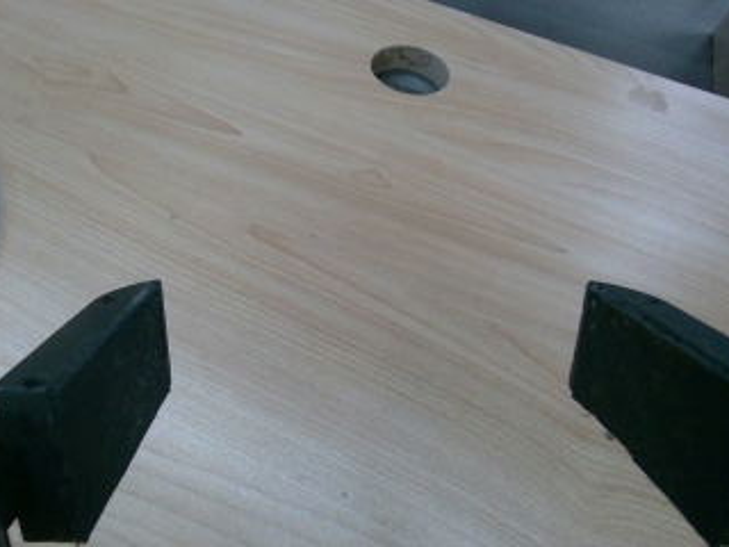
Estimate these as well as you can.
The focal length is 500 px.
Relative to the camera, the spot at column 117, row 436 sits at a depth of 75 mm.
The z-distance from the camera to the spot at column 456, row 386 is 199 mm.
From the lens, the spot at column 21, row 311 is about 185 mm away.
Checking the spot at column 479, row 126 against the spot at column 12, row 144, the farther from the camera turns out to be the spot at column 479, row 126.
The spot at column 183, row 254 and the spot at column 21, row 311 sit about 67 mm from each other.
The range from the camera to the spot at column 363, row 381 is 193 mm.
A string stretched from the spot at column 363, row 381 to the spot at column 479, row 126 would measure 170 mm.
Relative to the camera, the spot at column 183, row 254 sits at a depth of 211 mm.
